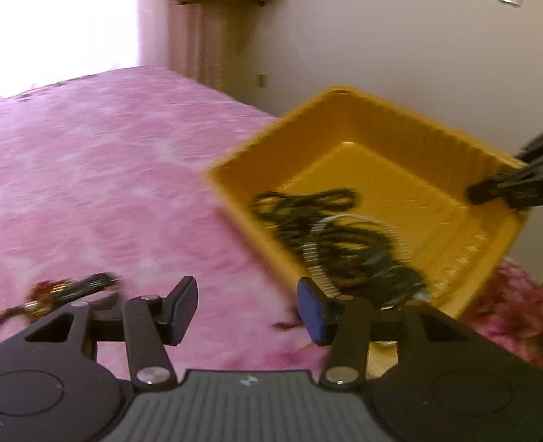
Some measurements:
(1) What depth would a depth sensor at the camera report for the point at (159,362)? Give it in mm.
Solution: Roughly 64 millimetres.
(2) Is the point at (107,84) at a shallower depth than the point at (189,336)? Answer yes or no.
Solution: No.
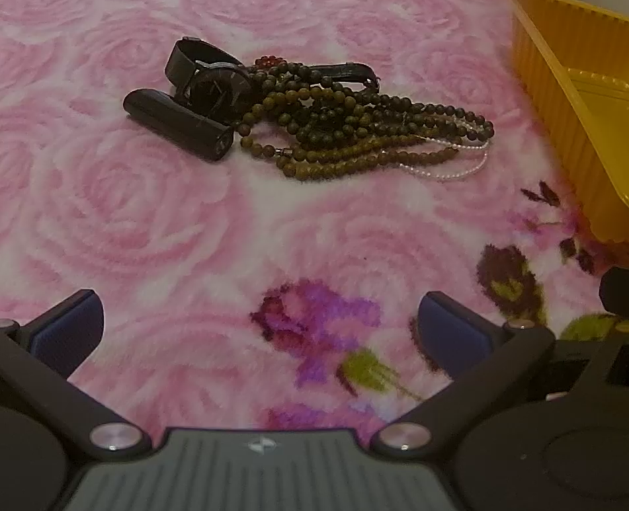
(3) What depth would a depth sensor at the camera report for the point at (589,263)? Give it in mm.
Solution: Roughly 281 millimetres.
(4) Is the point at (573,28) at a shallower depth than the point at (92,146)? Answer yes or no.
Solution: No.
